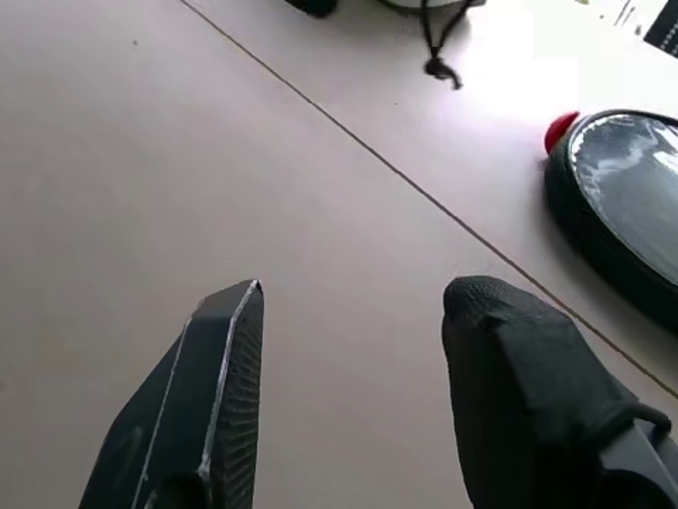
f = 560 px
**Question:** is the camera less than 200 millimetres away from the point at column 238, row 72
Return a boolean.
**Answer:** False

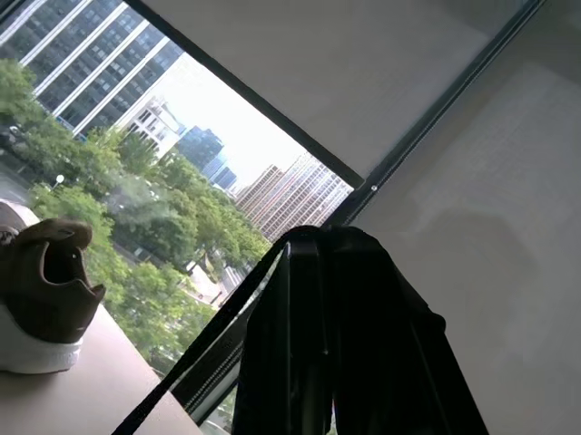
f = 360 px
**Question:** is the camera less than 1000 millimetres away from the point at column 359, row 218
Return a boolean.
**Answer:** True

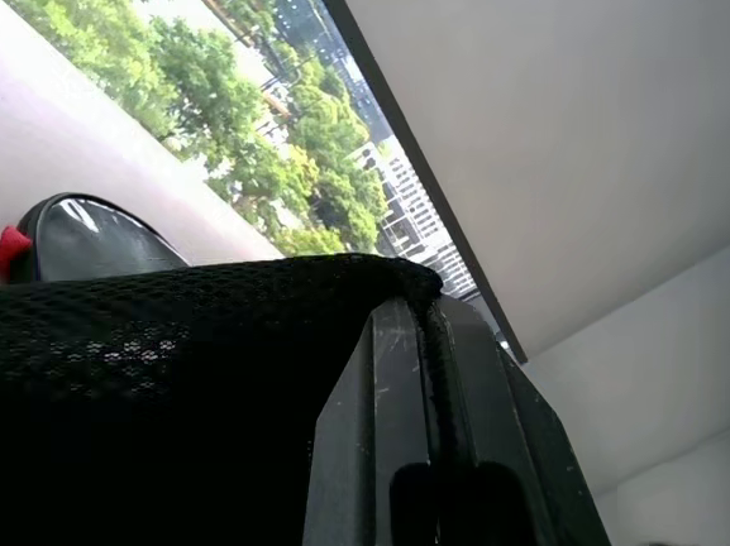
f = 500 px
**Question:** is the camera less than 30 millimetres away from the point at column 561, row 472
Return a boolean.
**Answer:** False

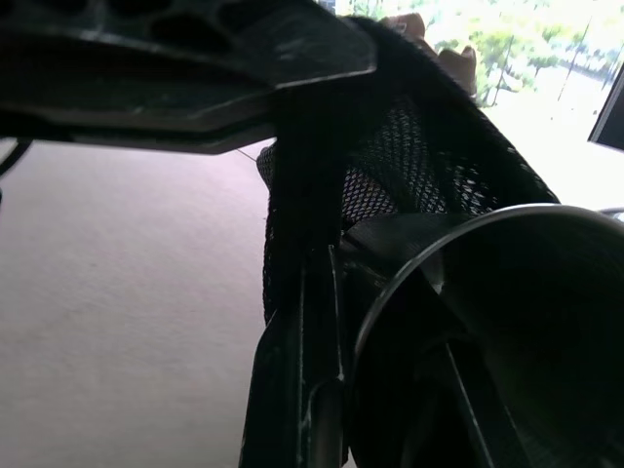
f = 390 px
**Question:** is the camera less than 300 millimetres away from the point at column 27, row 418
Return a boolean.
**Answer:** True

